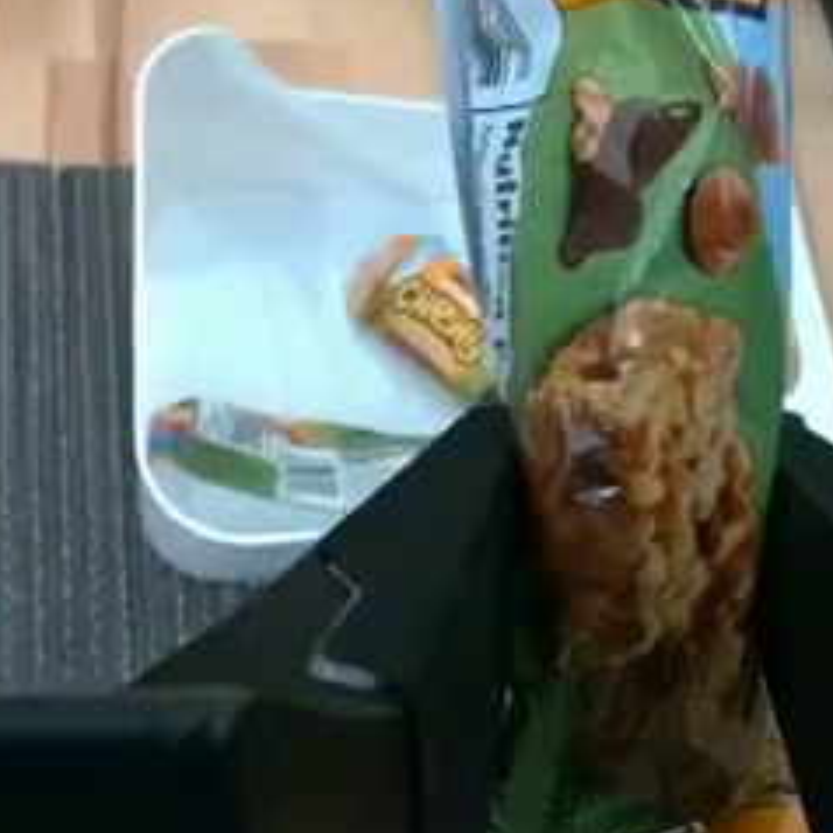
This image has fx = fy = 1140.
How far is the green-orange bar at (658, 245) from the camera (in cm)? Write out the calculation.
Real span ≈ 2.5 cm
Opposite edges: (465, 252), (787, 242)
Span in pixels = √((787 - 465)² + (252 - 242)²) = 322 px
Distance = focal length · real span / span in pixels = 1140 · 2.5 / 322 = 8.9 cm
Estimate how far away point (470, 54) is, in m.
0.09
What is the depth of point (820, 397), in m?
0.33
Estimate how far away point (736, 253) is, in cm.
8.4
